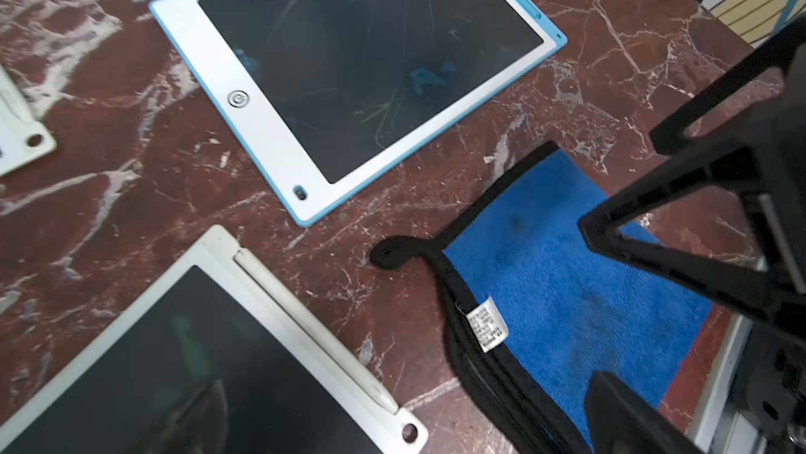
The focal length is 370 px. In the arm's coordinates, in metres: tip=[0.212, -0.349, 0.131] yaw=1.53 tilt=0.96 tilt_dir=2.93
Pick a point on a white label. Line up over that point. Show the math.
White label: pixel (486, 321)
Where the gripper would land: (354, 384)
Error right in the picture ~ 0.071 m
Error up in the picture ~ 0.029 m
Picture right, in the arm's axes = (cos(yaw), sin(yaw)) = (cos(1.53), sin(1.53)) = (0.041, 0.999)
Picture up, in the arm's axes = (-sin(yaw), cos(yaw)) = (-0.999, 0.041)
Move = error right * picture right + error up * picture up = 0.071 * (0.041, 0.999) + 0.029 * (-0.999, 0.041) = (-0.026, 0.072) m
Target = tip + move = (0.212, -0.349) + (-0.026, 0.072) = (0.186, -0.277) m
Length of the move = sqrt((-0.026)**2 + 0.072**2) = 0.077 m
Lined up before moving (within 0.02 m)? 0.077 >= 0.02, so no
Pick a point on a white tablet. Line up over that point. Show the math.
White tablet: pixel (343, 47)
Where the gripper would land: (354, 384)
Error right in the picture ~ -0.023 m
Error up in the picture ~ 0.212 m
Picture right, in the arm's axes = (cos(yaw), sin(yaw)) = (cos(1.53), sin(1.53)) = (0.041, 0.999)
Picture up, in the arm's axes = (-sin(yaw), cos(yaw)) = (-0.999, 0.041)
Move = error right * picture right + error up * picture up = -0.023 * (0.041, 0.999) + 0.212 * (-0.999, 0.041) = (-0.213, -0.014) m
Target = tip + move = (0.212, -0.349) + (-0.213, -0.014) = (-0.001, -0.363) m
Length of the move = sqrt((-0.213)**2 + (-0.014)**2) = 0.213 m
Lined up before moving (within 0.02 m)? 0.213 >= 0.02, so no
